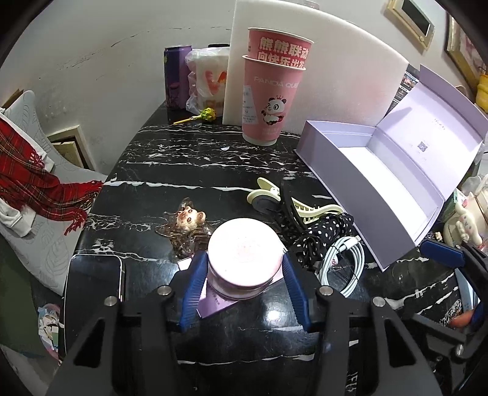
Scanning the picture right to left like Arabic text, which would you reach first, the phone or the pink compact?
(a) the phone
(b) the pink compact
(b)
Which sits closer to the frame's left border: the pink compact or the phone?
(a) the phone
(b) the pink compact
(a)
